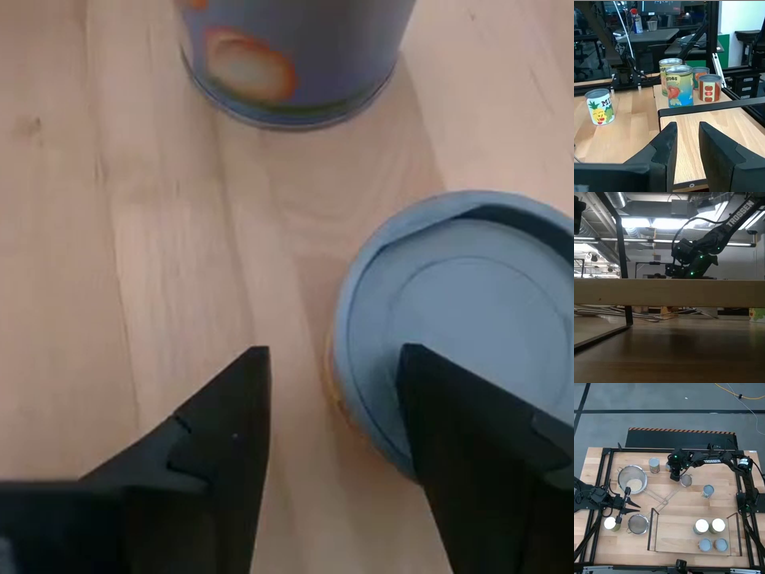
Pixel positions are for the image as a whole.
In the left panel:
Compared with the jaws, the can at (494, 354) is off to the right.
